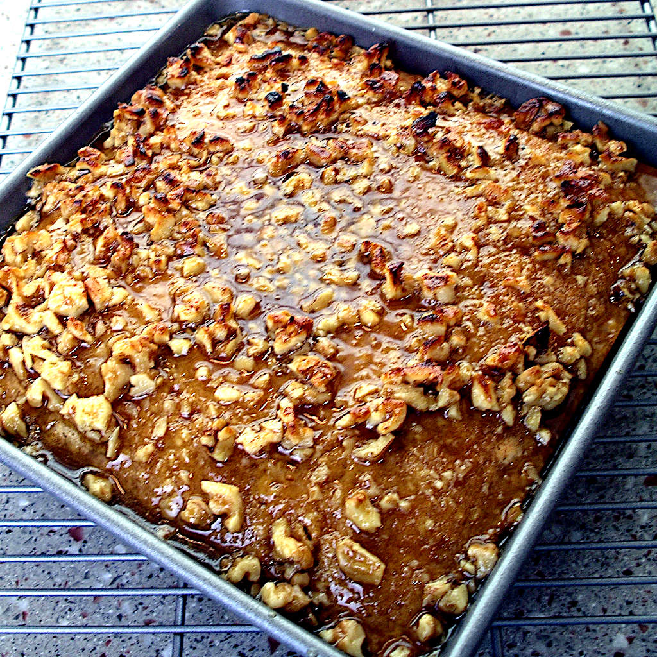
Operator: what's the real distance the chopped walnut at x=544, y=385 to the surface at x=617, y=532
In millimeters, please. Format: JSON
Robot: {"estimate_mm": 89}
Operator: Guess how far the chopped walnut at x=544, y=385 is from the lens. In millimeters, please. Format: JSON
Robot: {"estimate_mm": 453}
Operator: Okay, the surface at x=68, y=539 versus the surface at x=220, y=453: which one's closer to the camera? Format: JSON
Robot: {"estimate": "surface at x=220, y=453"}
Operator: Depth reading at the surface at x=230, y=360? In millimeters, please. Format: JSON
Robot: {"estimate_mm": 464}
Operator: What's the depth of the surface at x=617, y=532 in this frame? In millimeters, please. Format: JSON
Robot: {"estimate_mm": 495}
